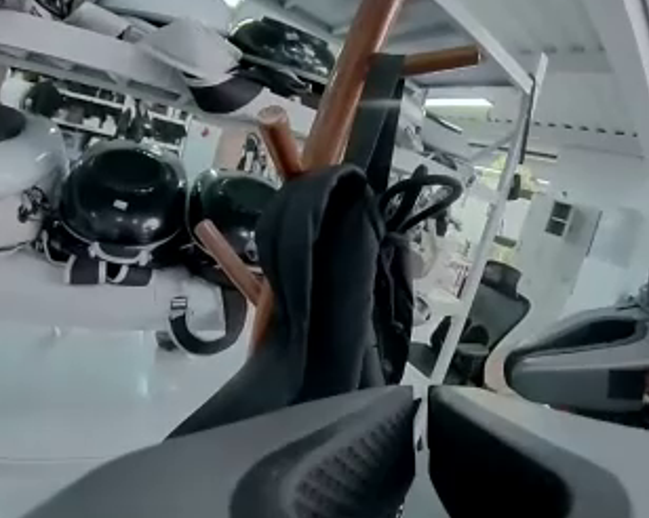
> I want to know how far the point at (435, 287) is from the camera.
115.1 cm
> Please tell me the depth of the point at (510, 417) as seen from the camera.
7.2 cm
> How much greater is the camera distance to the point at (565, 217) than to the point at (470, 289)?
194.4 cm
